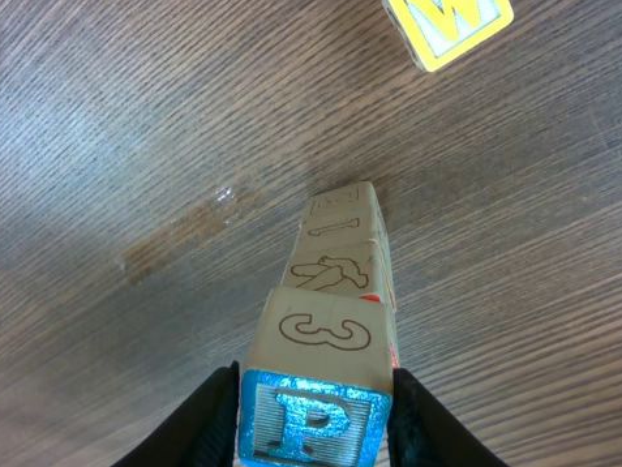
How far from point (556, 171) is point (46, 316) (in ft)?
0.905

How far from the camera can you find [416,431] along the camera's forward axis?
0.070m

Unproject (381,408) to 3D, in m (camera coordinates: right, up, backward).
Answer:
(0.014, -0.034, -0.082)

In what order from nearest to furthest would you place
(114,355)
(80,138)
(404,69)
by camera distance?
1. (404,69)
2. (80,138)
3. (114,355)

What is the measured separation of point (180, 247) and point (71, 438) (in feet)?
0.605

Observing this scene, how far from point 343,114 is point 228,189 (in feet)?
0.207

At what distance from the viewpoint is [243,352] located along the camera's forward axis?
23.8 cm

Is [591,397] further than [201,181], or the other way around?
[591,397]

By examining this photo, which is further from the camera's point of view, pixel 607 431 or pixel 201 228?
pixel 607 431

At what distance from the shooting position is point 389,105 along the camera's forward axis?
0.568ft

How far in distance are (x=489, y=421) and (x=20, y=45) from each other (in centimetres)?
30.2

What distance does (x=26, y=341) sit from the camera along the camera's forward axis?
0.255 m

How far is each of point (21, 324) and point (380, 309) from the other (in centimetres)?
24.3

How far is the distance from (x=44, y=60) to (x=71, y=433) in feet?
0.795

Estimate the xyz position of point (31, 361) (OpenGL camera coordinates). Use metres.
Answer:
(-0.174, -0.080, -0.262)

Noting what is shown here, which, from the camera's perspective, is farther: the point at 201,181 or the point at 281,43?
the point at 201,181

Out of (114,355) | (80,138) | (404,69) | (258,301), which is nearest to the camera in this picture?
(404,69)

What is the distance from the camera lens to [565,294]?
0.200 m

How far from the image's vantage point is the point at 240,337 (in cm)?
23.4

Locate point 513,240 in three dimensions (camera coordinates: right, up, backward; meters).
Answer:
(0.092, -0.003, -0.192)

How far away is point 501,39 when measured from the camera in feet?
0.520

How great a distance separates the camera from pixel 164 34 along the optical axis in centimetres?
17.1

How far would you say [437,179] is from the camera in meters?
0.184
